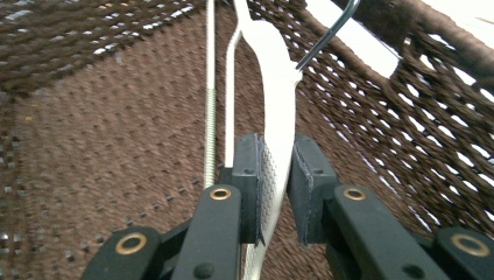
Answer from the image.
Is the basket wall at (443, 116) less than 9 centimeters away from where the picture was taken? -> No
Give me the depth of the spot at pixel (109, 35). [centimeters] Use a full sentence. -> The spot at pixel (109, 35) has a depth from the camera of 25.9 centimeters.
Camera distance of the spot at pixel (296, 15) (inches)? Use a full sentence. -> The camera sees the spot at pixel (296, 15) at a depth of 7.4 inches.
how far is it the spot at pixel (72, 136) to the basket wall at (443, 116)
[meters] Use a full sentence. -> The direct distance between the spot at pixel (72, 136) and the basket wall at (443, 116) works out to 0.280 meters.
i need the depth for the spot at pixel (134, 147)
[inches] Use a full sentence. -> The spot at pixel (134, 147) sits 8.7 inches from the camera.
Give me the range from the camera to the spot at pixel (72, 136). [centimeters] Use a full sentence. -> In camera coordinates, the spot at pixel (72, 136) has a depth of 23.2 centimeters.
